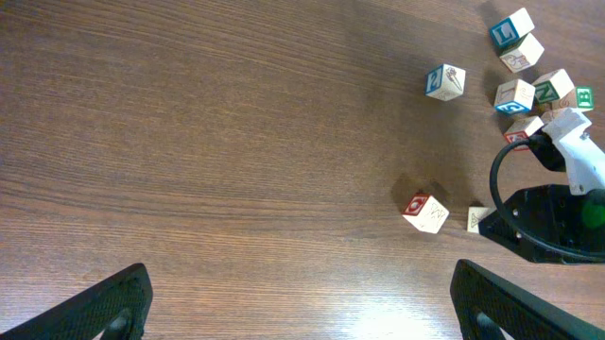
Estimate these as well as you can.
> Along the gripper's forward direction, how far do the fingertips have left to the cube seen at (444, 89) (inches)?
The forward distance from the fingertips along the gripper's axis to the cube seen at (444, 89) is 11.2 inches.
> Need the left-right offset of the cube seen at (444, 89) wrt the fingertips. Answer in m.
The sideways correction needed to align the end effector with the cube seen at (444, 89) is 0.161 metres right.
